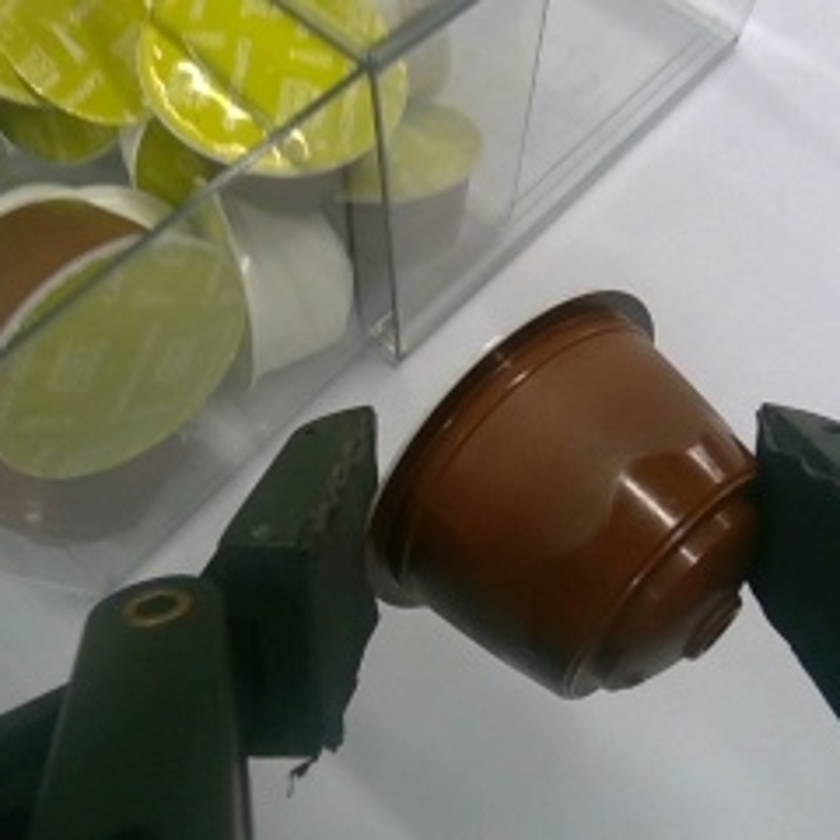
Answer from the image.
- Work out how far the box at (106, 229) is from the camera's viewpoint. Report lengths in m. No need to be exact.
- 0.13m
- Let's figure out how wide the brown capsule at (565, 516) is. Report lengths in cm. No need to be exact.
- 4cm
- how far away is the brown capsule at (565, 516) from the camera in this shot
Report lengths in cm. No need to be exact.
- 8cm
